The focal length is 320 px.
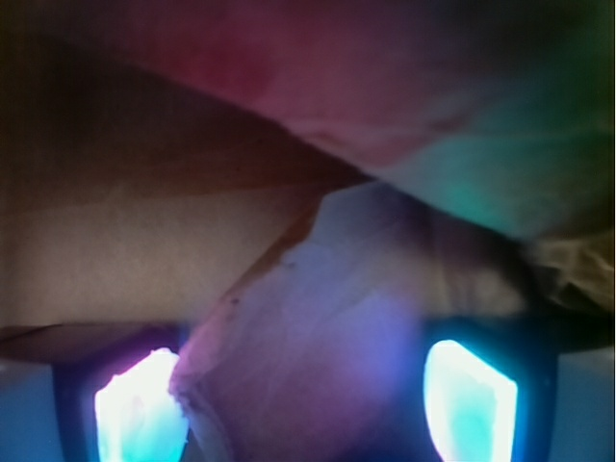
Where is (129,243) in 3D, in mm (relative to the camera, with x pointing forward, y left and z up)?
(73, 38, -2)

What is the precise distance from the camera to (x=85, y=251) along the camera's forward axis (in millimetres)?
72

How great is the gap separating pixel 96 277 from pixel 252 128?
2.01 inches

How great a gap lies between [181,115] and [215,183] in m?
0.018

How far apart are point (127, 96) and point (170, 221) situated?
3.1 centimetres

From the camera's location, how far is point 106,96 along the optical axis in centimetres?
7.1

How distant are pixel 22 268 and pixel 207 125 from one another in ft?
0.180

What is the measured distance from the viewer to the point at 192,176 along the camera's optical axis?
0.249ft

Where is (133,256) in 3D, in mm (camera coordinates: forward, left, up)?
(74, 37, -5)

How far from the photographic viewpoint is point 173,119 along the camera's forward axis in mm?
74

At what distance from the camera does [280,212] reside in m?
0.078

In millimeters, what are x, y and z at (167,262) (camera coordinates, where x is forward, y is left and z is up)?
(75, 30, -6)

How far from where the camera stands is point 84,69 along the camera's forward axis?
0.227ft

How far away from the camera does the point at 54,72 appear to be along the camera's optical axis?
0.068 metres

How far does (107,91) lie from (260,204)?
0.145 feet

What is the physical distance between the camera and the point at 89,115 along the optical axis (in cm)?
7.0

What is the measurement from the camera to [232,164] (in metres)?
0.077

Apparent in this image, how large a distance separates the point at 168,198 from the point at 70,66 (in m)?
0.038
